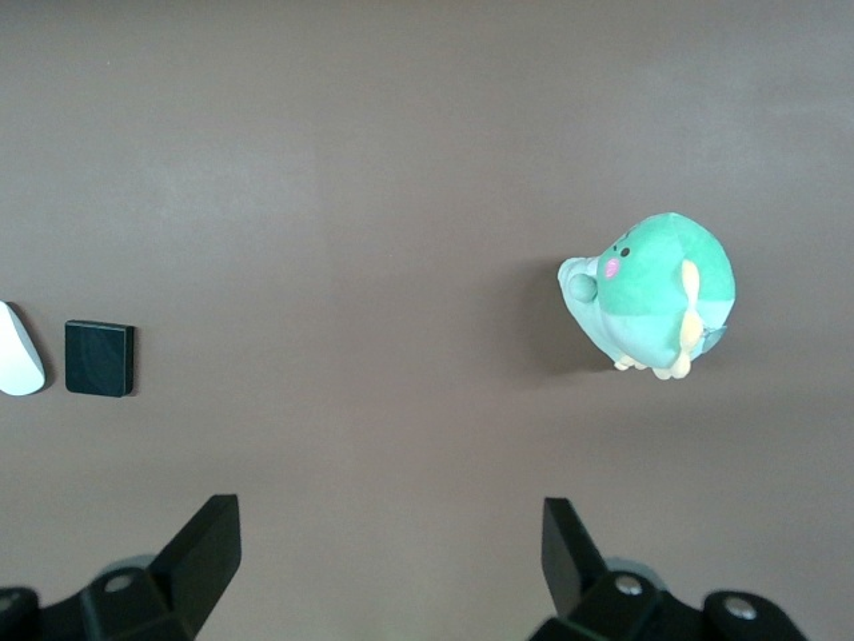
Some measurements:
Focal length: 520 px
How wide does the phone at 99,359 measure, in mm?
79 millimetres
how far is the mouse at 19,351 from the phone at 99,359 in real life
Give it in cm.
9.9 centimetres
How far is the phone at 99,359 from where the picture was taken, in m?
0.594 metres
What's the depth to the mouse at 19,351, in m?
0.600 metres
